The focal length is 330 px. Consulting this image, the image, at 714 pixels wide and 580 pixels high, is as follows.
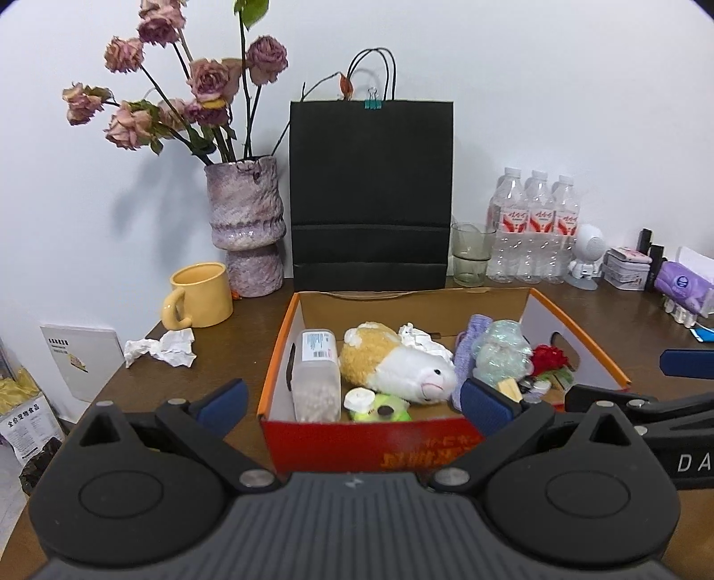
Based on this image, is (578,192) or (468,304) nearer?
(468,304)

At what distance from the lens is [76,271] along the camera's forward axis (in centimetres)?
67.8

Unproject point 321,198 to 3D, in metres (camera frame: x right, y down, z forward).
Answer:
(-0.050, -0.155, 0.496)

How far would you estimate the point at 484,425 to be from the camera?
0.112 meters

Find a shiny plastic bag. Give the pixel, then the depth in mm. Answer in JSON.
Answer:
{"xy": [502, 352], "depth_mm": 314}

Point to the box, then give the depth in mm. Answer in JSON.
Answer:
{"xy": [549, 325], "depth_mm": 376}

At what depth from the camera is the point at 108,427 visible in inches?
2.80

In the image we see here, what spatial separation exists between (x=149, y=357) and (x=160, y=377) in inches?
2.43

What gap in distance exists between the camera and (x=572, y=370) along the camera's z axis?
1.045ft

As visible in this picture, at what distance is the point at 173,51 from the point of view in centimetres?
45.7

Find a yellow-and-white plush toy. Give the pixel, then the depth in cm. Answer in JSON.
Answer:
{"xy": [392, 363], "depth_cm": 30.4}

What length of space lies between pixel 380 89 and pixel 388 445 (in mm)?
562

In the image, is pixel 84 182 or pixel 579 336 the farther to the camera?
pixel 84 182

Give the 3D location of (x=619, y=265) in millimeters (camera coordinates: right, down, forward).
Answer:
(597, -76, 572)

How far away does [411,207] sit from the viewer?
0.496 metres

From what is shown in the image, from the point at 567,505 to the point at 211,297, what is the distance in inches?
19.78

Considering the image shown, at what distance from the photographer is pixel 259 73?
0.362m

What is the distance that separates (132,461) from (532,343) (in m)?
0.463

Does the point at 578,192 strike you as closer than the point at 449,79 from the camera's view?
No

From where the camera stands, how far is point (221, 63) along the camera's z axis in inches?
13.34
